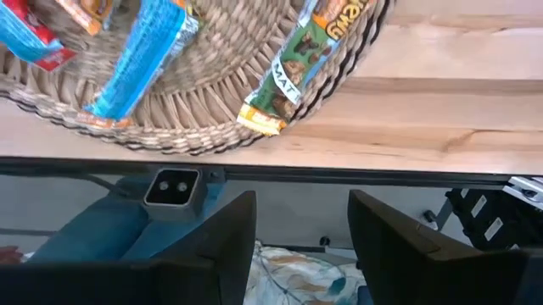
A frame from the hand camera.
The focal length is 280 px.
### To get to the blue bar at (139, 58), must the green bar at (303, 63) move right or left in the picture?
left

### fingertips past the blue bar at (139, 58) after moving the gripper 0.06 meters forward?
no

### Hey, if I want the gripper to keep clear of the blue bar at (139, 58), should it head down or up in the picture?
down

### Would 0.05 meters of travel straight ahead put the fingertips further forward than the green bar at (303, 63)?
no

